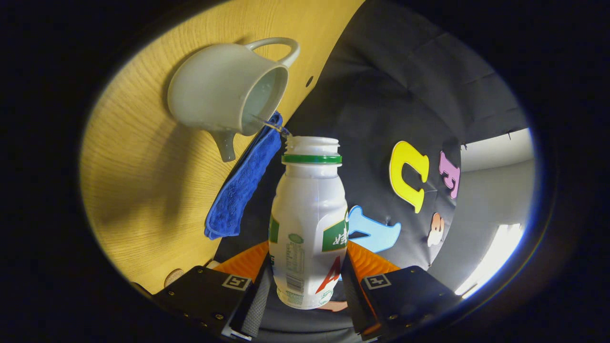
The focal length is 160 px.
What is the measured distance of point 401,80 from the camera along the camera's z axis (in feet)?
1.575

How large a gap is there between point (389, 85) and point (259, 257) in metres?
0.781

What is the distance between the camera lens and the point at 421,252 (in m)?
0.597

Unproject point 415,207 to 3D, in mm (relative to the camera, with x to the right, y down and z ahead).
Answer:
(514, 175, 569)

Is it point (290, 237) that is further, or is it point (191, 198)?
point (191, 198)

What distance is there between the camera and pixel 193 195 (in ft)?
0.584

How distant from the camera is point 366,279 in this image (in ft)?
0.208

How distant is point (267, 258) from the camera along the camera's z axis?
0.099 meters

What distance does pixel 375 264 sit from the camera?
0.275 ft

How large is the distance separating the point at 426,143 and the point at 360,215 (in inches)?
22.67

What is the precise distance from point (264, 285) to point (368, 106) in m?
0.690

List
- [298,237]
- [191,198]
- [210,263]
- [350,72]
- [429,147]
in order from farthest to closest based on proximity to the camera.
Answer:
[429,147] > [350,72] > [210,263] > [191,198] > [298,237]

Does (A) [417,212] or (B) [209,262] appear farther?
(A) [417,212]

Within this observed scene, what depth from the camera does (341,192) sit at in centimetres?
9.3

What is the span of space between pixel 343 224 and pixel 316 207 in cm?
2.4

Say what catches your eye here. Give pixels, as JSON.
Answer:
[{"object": "tipped water bottle", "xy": [309, 223]}, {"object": "open teapot", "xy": [224, 90]}]

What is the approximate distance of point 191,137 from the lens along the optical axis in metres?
0.122

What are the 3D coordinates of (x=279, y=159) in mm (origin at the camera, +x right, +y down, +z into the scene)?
(-86, -58, 490)
